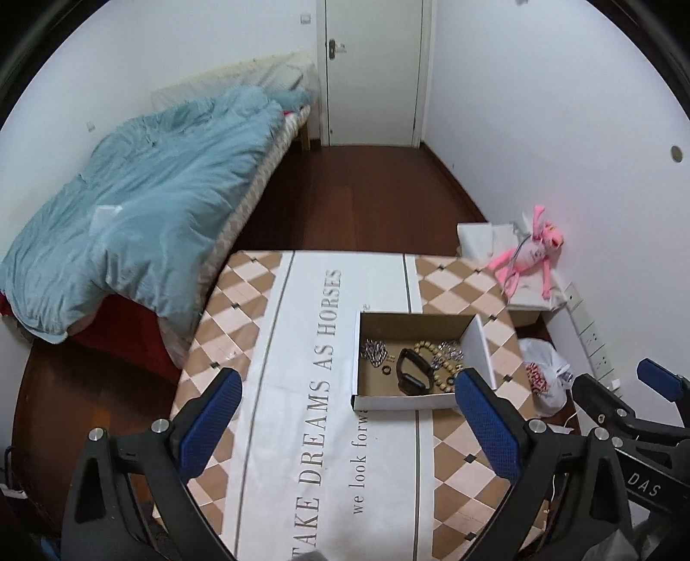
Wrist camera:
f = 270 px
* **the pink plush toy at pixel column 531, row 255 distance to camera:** 0.789 m.
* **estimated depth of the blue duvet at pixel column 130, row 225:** 0.370 m.
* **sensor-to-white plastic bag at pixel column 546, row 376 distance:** 0.599 m.
